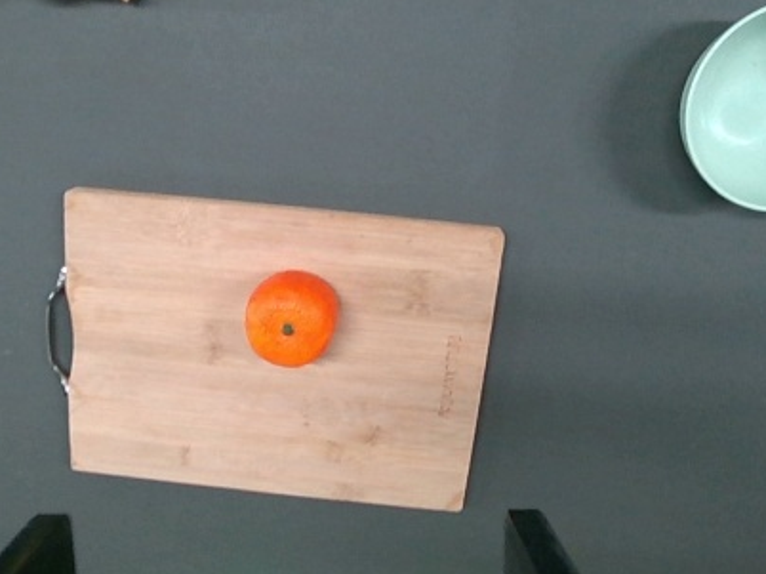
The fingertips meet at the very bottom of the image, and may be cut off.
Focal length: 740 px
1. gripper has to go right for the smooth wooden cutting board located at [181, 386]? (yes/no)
No
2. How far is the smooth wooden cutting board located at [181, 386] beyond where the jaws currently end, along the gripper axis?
About 42.8 centimetres along the axis.
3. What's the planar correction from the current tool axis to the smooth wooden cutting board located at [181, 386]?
Move the gripper 11.7 centimetres to the left and 6.1 centimetres down.
